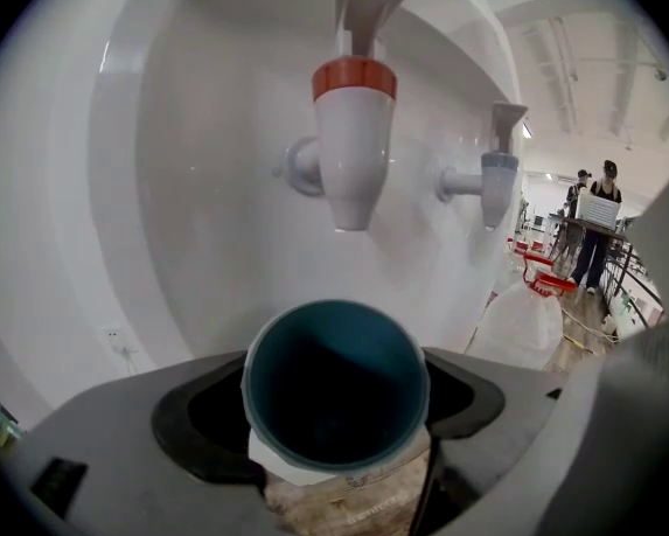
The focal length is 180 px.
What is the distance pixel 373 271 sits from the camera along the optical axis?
4.89 inches

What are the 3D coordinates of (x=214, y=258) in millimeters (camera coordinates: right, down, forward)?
(-60, -4, 77)

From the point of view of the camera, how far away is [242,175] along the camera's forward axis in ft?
0.232

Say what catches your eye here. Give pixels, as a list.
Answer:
- person [596,256]
- teal cup [335,385]
- red-capped tap [355,138]
- blue-capped tap [499,187]

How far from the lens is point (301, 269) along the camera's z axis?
4.01 inches

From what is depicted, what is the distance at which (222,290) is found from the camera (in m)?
0.085

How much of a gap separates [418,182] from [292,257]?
0.333 ft

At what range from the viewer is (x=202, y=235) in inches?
2.79

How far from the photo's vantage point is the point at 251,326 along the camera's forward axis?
0.328ft

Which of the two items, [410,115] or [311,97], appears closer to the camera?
[311,97]

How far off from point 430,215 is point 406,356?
0.348ft

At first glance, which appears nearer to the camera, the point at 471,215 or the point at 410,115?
the point at 410,115

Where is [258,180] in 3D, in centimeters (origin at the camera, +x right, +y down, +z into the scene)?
(-3.7, -4.2, 7.5)

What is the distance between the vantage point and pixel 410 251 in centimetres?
13.1

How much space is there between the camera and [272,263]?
9.3 centimetres

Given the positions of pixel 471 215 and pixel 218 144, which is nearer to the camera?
pixel 218 144

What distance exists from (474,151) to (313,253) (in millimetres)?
175

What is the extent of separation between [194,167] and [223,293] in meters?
0.064
